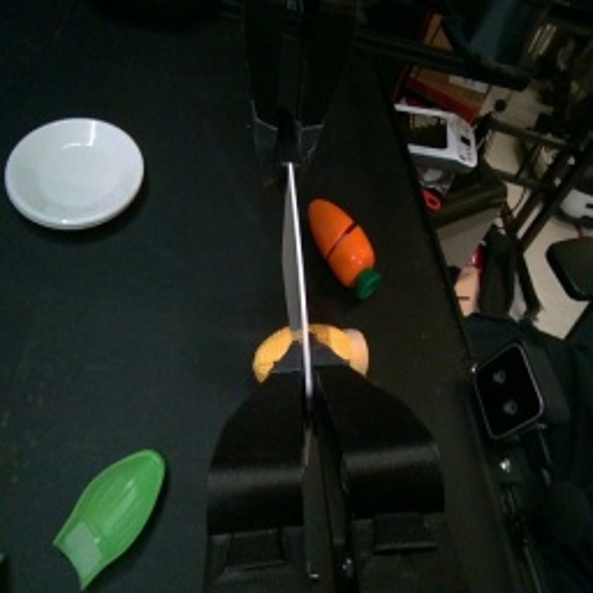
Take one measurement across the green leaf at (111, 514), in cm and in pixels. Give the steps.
Physical size ~ 3.5 cm
Opposite edges: (82, 492), (137, 534)
Apparent size = sqrt((137 - 82)**2 + (534 - 492)**2) = 69 px
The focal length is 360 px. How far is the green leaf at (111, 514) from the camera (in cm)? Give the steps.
Depth = focal length * physical size / apparent size = 360 * 3.5 / 69 = 18.3 cm
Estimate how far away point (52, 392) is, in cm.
22.9
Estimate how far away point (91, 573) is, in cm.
18.4
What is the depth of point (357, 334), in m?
0.264
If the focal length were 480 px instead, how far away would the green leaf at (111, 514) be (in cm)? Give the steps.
Depth = focal length * physical size / apparent size = 480 * 3.5 / 69 = 24.3 cm
